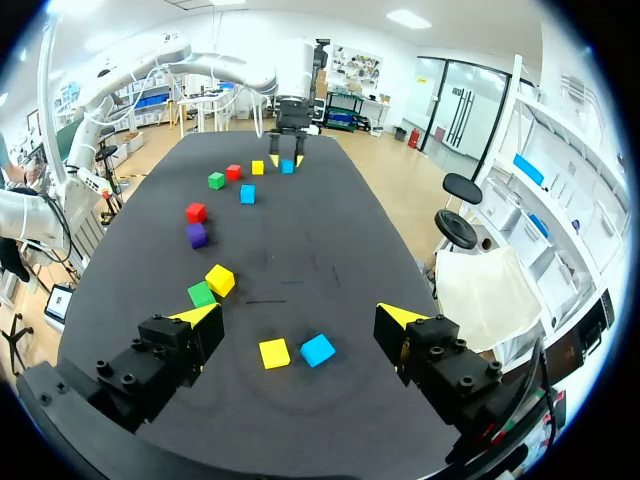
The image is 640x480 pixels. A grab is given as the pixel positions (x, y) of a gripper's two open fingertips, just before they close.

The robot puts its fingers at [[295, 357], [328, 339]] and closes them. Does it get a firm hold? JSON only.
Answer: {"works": true}

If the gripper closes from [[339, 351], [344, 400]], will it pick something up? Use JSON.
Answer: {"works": false, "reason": "slips"}

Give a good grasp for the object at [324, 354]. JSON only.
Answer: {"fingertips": [[298, 363], [332, 343]]}

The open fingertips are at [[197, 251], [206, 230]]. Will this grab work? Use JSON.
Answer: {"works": true}

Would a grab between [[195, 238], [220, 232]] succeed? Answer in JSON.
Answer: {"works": false, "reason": "finger_hits_object"}

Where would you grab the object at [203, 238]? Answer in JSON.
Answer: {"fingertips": [[185, 243], [211, 235]]}

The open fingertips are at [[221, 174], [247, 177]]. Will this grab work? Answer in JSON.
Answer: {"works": true}

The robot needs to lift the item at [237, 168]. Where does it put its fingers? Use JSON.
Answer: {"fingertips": [[223, 176], [244, 174]]}

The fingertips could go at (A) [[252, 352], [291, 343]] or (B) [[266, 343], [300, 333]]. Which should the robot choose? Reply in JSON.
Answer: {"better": "A", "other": "finger_hits_object"}

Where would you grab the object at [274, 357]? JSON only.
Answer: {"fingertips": [[254, 360], [294, 352]]}

